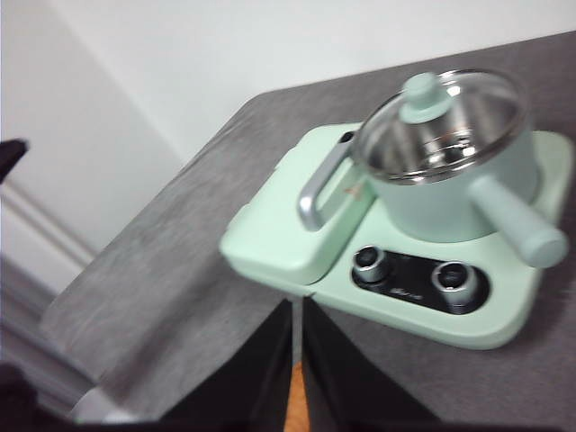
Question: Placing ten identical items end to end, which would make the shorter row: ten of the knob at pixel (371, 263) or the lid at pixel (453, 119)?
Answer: the knob

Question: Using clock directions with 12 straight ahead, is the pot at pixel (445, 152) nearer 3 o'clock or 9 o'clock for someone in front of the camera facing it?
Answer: 9 o'clock

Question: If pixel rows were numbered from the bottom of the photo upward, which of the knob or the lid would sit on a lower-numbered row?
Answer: the knob

